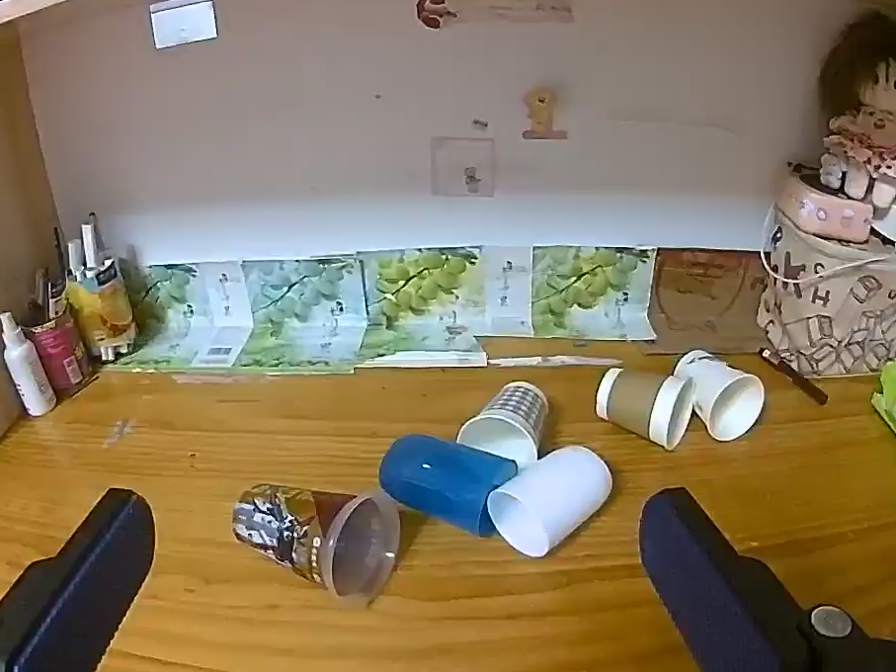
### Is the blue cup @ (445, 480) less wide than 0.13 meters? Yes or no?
Yes.

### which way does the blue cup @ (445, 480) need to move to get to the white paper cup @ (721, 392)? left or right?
right

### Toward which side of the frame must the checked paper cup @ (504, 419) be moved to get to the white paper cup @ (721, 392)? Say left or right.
right

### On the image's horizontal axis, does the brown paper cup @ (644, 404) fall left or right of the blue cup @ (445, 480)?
right

